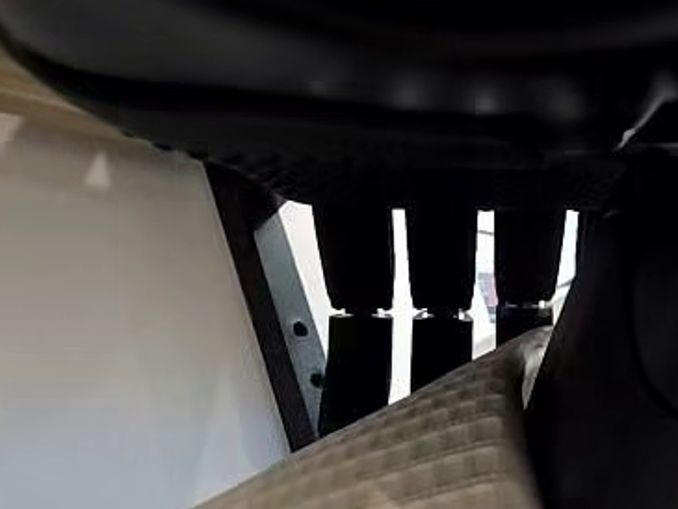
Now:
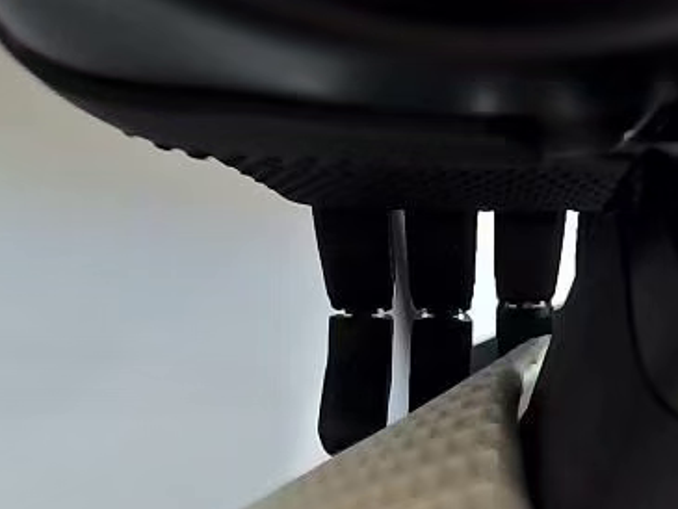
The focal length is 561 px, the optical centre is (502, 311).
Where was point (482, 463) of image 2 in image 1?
moved
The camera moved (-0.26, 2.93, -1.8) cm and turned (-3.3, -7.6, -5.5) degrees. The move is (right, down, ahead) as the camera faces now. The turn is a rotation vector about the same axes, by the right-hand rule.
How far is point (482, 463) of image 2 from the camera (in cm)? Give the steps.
In image 1: it moved, so can't triangulate
Depth by eye ≈ 7.8 cm
